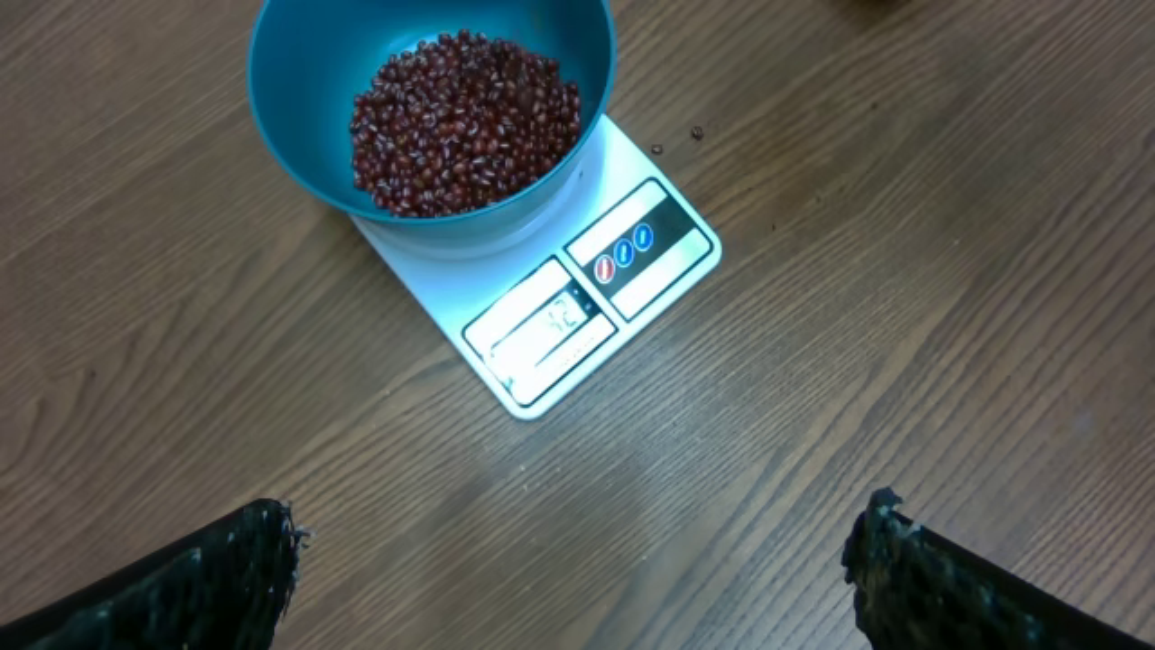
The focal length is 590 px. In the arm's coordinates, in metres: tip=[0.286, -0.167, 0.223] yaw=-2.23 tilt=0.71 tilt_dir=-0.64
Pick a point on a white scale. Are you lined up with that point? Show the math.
White scale: at (544, 291)
Spot straight below the gripper: (584, 494)
Error right in the picture ≈ -0.024 m
Error up in the picture ≈ 0.109 m
Picture right, in the arm's axes = (cos(yaw), sin(yaw)) = (cos(-2.23), sin(-2.23)) = (-0.612, -0.790)
Picture up, in the arm's axes = (-sin(yaw), cos(yaw)) = (0.790, -0.612)
Move = error right × picture right + error up × picture up = -0.024 × (-0.612, -0.790) + 0.109 × (0.790, -0.612) = (0.101, -0.048) m
New position = tip + move = (0.286, -0.167) + (0.101, -0.048) = (0.387, -0.215) m
Distance to move = √(0.101² + (-0.048)²) = 0.112 m
Lined up (within 0.02 m)? 0.112 ≥ 0.02, so no
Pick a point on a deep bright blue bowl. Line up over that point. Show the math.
Deep bright blue bowl: at (322, 46)
Spot straight below the gripper: (584, 494)
Error right in the picture ≈ -0.138 m
Error up in the picture ≈ 0.225 m
Picture right, in the arm's axes = (cos(yaw), sin(yaw)) = (cos(-2.23), sin(-2.23)) = (-0.612, -0.790)
Picture up, in the arm's axes = (-sin(yaw), cos(yaw)) = (0.790, -0.612)
Move = error right × picture right + error up × picture up = -0.138 × (-0.612, -0.790) + 0.225 × (0.790, -0.612) = (0.262, -0.029) m
New position = tip + move = (0.286, -0.167) + (0.262, -0.029) = (0.548, -0.196) m
Distance to move = √(0.262² + (-0.029)²) = 0.264 m
Lined up before moving (within 0.02 m)? 0.264 ≥ 0.02, so no
